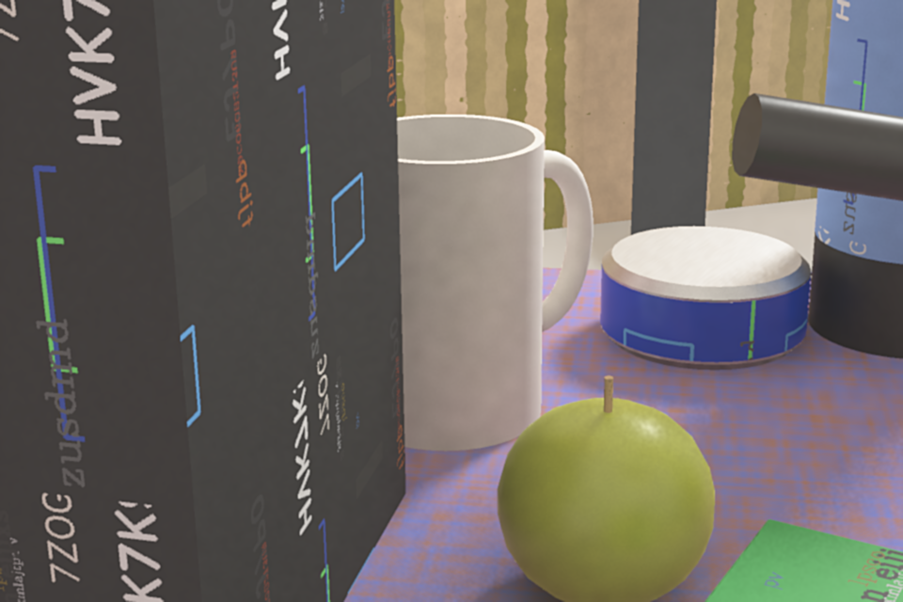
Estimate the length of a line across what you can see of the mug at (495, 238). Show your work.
Real size ≈ 11.8 cm
Endpoints: (493, 118), (501, 442)
Size in the image = √((501 - 493)² + (442 - 118)²) = 324 px
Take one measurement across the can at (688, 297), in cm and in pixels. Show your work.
Real size ≈ 8.2 cm
Endpoints: (601, 295), (808, 300)
Size in the image = √((808 - 601)² + (300 - 295)²) = 207 px
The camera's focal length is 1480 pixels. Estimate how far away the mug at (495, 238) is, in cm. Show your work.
Depth = focal length · real size / size in the image = 1480 · 11.8 / 324 = 53.9 cm
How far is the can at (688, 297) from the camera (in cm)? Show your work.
Depth = focal length · real size / size in the image = 1480 · 8.2 / 207 = 58.6 cm
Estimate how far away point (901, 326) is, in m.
0.587
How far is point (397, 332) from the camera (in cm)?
46.2
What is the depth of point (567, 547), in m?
0.396
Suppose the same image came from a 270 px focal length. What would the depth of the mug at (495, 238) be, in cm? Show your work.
Depth = focal length · real size / size in the image = 270 · 11.8 / 324 = 9.8 cm
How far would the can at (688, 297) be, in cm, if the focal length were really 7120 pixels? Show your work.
Depth = focal length · real size / size in the image = 7120 · 8.2 / 207 = 282.0 cm
